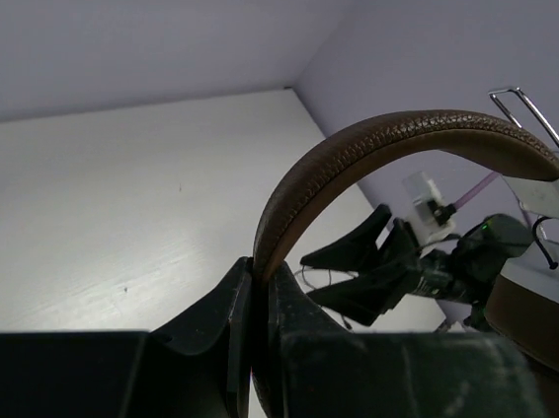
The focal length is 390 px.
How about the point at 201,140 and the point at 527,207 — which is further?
the point at 201,140

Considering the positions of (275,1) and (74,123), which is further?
(275,1)

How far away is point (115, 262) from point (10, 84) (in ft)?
0.977

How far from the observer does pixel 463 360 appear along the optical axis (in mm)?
32

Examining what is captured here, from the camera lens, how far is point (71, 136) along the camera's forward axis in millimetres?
646

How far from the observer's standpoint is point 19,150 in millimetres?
589

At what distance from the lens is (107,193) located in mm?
629

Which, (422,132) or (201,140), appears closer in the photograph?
(422,132)

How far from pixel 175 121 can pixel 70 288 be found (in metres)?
0.390

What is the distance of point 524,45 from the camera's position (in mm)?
673

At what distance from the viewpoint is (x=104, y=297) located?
0.548 metres

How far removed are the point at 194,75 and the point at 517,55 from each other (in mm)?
595

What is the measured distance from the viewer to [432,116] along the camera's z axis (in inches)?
4.75

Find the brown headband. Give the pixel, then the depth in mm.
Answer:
(393, 144), 118 mm

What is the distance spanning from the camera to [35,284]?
511 millimetres

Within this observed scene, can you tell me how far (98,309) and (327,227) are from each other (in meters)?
0.494

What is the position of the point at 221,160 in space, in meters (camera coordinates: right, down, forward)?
(-0.118, -0.100, 0.796)

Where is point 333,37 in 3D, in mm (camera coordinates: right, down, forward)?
(128, -408, 932)
